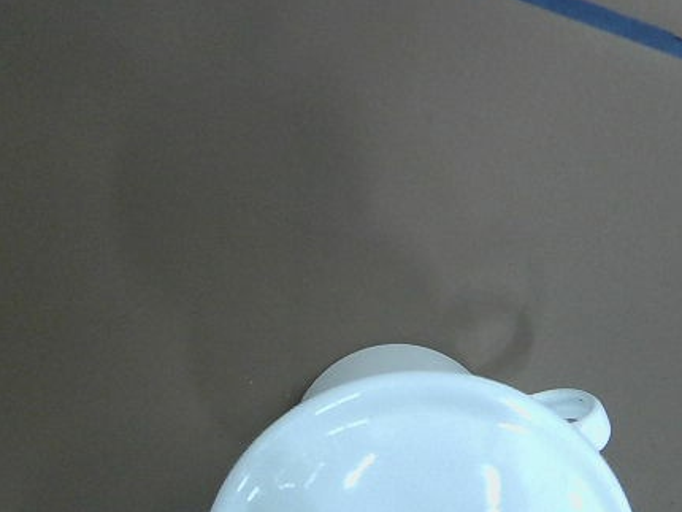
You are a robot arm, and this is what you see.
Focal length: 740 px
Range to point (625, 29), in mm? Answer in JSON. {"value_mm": 327}
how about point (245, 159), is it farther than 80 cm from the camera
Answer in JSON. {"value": false}
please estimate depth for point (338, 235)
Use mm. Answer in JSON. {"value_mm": 334}
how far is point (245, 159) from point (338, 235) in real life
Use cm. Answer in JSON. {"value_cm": 5.4}
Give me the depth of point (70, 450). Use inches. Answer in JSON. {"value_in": 13.4}
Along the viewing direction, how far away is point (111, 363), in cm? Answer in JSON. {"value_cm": 33.7}
